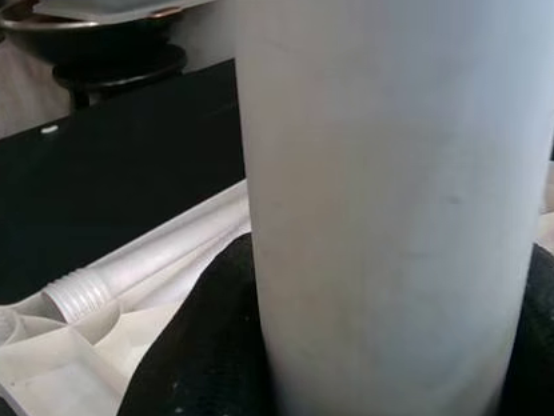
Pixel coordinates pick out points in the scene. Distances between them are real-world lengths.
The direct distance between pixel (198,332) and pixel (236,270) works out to 1.2 cm.
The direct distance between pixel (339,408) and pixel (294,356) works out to 0.8 cm.
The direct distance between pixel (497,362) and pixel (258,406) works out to 2.9 cm.
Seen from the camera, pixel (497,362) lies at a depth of 6.2 cm.
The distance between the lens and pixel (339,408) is 6.2 cm.
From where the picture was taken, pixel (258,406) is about 6.6 cm away.
